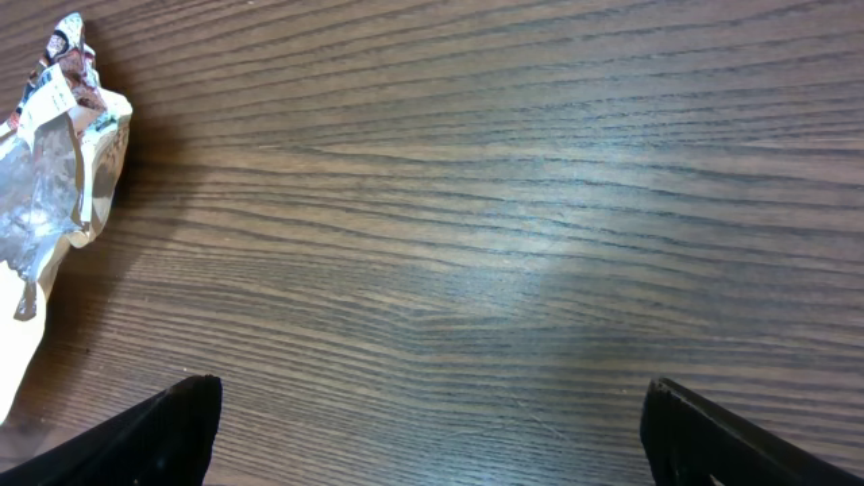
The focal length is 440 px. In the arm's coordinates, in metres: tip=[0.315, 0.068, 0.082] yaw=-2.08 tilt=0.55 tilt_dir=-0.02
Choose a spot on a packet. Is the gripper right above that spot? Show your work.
Packet: pixel (64, 132)
Where the gripper would land: (489, 335)
Offset right in the picture ≈ -0.205 m
Offset up in the picture ≈ 0.093 m
Picture right, in the arm's axes = (cos(yaw), sin(yaw)) = (cos(-2.08), sin(-2.08)) = (-0.487, -0.873)
Picture up, in the arm's axes = (-sin(yaw), cos(yaw)) = (0.873, -0.487)
Move = offset right · picture right + offset up · picture up = -0.205 · (-0.487, -0.873) + 0.093 · (0.873, -0.487) = (0.181, 0.134) m
Target = tip + move = (0.315, 0.068) + (0.181, 0.134) = (0.496, 0.202) m
Length of the move = √(0.181² + 0.134²) = 0.225 m
Lined up (within 0.02 m)? 0.225 ≥ 0.02, so no
